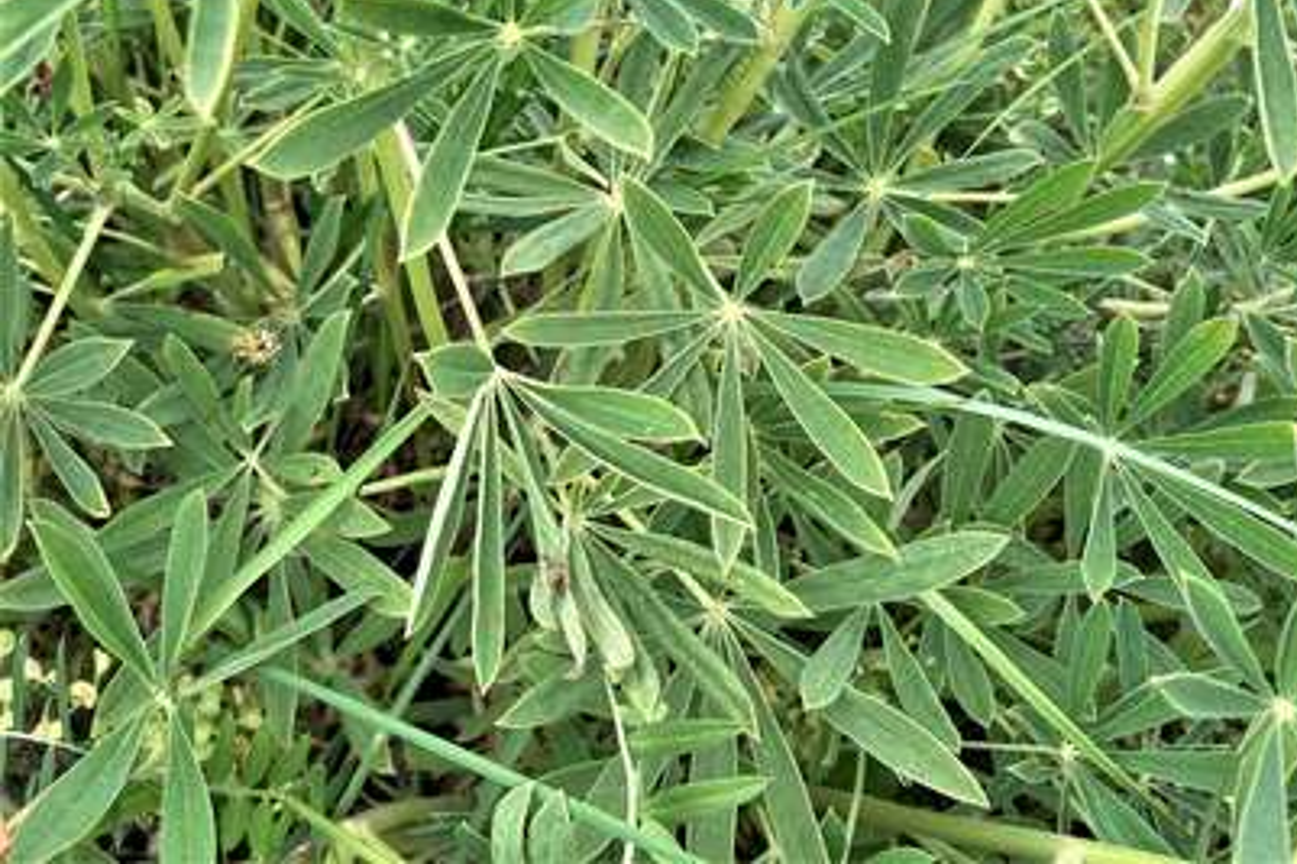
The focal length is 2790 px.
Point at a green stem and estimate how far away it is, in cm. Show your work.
Position in the image: (63, 292)
Opposite edges: (17, 386), (105, 205)
Span in pixels = √((105 − 17)² + (386 − 205)²) = 201 px
Real span ≈ 3.5 cm
Depth = focal length × real span ÷ span in pixels = 2790 × 3.5 ÷ 201 = 48.6 cm
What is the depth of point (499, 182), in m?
0.463
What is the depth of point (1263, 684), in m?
0.445
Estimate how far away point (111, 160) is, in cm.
49.5
